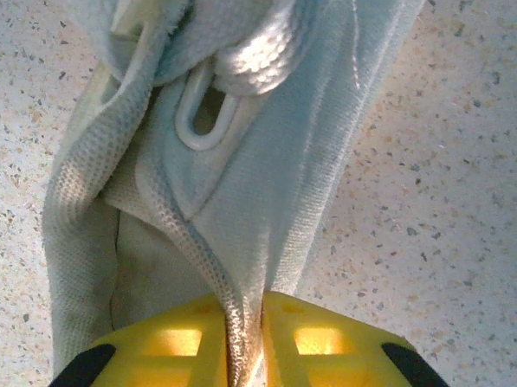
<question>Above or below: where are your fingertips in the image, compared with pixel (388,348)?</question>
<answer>Above</answer>
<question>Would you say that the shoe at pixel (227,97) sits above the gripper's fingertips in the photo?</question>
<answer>Yes</answer>
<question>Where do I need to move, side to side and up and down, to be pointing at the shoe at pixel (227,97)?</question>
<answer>Left: 0.4 cm and up: 5.6 cm</answer>
